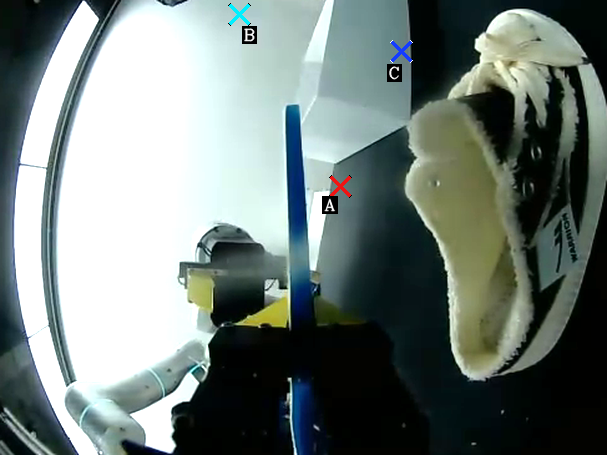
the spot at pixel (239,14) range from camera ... 1300 mm
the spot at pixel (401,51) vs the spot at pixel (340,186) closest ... the spot at pixel (401,51)
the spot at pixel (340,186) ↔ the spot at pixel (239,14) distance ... 1576 mm
